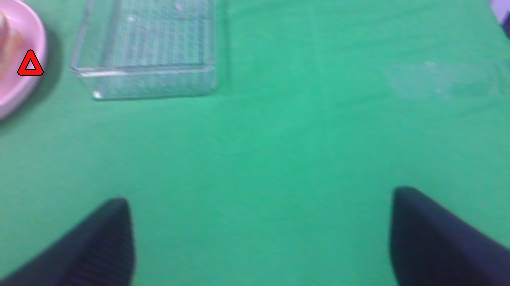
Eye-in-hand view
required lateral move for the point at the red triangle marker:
left
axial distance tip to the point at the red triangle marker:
14in
